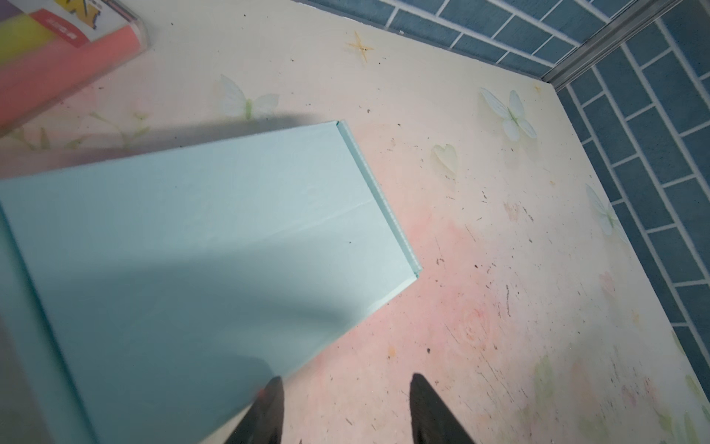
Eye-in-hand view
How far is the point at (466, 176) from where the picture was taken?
The point at (466, 176) is at a depth of 10.7 inches.
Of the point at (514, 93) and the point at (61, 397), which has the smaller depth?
Between the point at (514, 93) and the point at (61, 397), the one that comes first in depth is the point at (61, 397).
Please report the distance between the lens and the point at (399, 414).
From the viewpoint of this photo, the point at (399, 414) is 6.4 inches away.
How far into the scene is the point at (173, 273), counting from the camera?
From the lens, the point at (173, 273) is about 3.7 inches away.
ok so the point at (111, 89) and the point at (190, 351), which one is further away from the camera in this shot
Out of the point at (111, 89) and the point at (190, 351), the one further from the camera is the point at (111, 89).
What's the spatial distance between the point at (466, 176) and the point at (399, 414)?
The point at (466, 176) and the point at (399, 414) are 8.8 inches apart.
